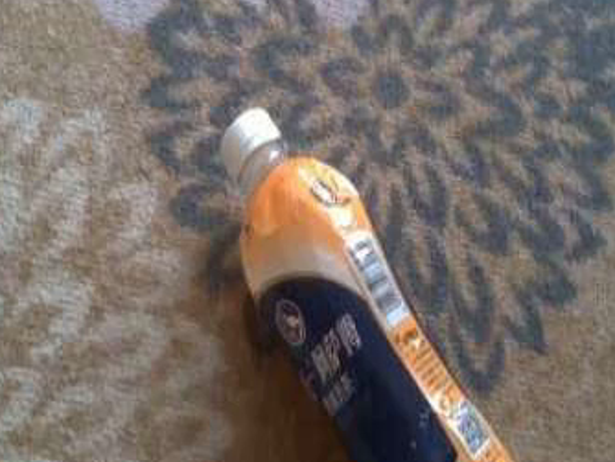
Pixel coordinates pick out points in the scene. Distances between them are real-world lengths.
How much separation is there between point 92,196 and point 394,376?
0.17 m

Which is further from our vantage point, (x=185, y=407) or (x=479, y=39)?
(x=479, y=39)

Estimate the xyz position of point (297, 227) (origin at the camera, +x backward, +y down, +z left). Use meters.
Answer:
(-0.270, -0.001, 0.004)

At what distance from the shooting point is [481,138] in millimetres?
358

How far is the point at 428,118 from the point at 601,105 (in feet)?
0.38

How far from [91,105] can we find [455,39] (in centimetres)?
21.7

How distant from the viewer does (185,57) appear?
1.158 feet

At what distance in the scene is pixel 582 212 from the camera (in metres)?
0.35

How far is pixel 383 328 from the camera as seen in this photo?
0.26 meters

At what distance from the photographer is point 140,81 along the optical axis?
345mm

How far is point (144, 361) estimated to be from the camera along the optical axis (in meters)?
0.30

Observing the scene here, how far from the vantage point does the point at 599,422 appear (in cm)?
31.1

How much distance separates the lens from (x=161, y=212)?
1.057 feet

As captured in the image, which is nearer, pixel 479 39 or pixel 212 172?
pixel 212 172

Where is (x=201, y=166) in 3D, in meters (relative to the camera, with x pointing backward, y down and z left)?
(-0.333, -0.025, 0.057)

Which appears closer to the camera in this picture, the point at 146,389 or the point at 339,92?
the point at 146,389

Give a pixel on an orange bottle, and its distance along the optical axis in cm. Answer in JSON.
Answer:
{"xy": [376, 404], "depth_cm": 25.2}
